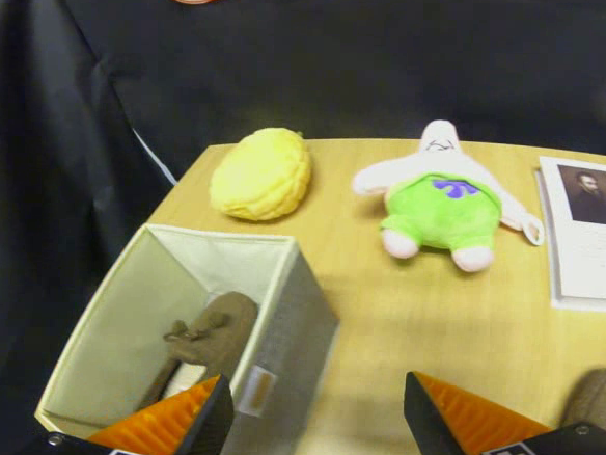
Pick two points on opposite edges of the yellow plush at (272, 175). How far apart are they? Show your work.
Physical span ≈ 14.7 cm
Endpoints: (211, 175), (311, 175)
Apparent span = 311 - 211 = 100 px
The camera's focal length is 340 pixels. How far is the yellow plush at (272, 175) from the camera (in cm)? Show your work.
Depth = focal length · physical span / apparent span = 340 · 14.7 / 100 = 50.0 cm
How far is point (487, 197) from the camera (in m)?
0.334
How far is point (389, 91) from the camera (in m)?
0.576
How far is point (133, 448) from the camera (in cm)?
7.6
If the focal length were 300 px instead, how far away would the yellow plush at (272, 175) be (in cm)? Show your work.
Depth = focal length · physical span / apparent span = 300 · 14.7 / 100 = 44.1 cm
